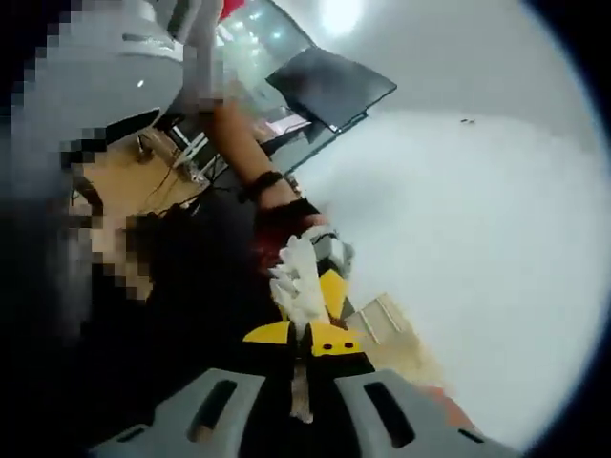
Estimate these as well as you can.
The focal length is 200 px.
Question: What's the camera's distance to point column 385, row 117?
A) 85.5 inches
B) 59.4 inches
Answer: A

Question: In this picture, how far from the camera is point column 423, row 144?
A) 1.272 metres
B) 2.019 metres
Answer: A

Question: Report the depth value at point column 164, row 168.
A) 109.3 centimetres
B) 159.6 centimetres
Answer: B

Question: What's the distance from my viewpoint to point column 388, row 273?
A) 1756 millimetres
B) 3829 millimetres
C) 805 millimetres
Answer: C

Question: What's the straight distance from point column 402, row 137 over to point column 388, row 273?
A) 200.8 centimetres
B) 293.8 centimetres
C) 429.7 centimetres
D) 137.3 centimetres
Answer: D

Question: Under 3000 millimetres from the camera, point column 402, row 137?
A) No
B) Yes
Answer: B

